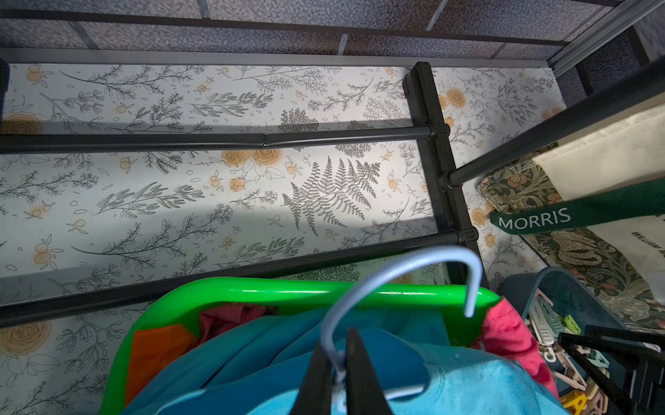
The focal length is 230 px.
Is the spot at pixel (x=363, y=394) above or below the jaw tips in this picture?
Below
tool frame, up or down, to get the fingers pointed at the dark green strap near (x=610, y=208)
Down
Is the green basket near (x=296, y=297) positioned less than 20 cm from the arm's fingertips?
Yes
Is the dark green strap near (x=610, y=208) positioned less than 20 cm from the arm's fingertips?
No
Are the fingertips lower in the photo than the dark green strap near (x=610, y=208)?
Yes
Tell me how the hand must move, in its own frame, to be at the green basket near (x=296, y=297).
3.5 cm left, 7.2 cm down and 8.7 cm forward
